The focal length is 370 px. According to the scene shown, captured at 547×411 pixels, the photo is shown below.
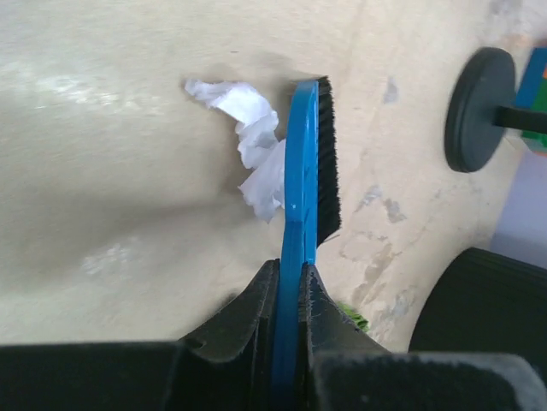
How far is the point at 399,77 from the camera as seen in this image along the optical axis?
23.2cm

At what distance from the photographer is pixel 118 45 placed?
0.423ft

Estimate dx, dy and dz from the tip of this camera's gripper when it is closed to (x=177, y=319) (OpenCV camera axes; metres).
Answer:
(-0.052, 0.029, 0.031)

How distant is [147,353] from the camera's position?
3.5 cm

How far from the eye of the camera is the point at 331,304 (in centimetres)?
9.8

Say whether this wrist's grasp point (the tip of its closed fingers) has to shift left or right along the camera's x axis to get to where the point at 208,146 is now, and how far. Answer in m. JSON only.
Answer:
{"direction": "left", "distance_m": 0.035}

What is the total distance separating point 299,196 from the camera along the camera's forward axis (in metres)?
0.14

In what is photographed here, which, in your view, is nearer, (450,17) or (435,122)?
(450,17)

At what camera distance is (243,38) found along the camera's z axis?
15.6cm

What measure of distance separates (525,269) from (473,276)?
0.177 ft

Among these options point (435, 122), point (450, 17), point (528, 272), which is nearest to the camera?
point (450, 17)

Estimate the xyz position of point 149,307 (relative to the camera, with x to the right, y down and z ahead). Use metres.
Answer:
(-0.054, 0.045, 0.168)

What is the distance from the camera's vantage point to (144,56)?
0.14 meters

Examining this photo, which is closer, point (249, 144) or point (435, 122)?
point (249, 144)

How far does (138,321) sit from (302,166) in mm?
100

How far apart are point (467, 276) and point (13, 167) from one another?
15.54 inches

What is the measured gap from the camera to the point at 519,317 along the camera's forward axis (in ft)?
1.06

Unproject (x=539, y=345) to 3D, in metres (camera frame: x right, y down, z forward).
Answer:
(0.237, 0.124, 0.301)

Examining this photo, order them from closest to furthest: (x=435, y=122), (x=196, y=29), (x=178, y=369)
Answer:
(x=178, y=369) < (x=196, y=29) < (x=435, y=122)

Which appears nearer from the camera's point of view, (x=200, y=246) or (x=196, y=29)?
(x=196, y=29)

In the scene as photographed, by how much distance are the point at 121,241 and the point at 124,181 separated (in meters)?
0.02

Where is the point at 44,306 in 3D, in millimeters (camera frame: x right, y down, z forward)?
(-82, 37, 140)

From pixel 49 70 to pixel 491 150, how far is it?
0.34 meters

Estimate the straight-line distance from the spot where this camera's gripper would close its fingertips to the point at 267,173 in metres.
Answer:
0.05

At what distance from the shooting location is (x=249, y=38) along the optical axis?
15.8cm

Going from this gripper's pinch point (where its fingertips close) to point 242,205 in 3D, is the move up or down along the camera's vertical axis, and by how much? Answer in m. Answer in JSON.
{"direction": "up", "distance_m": 0.025}

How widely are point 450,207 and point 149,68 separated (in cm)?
31.0
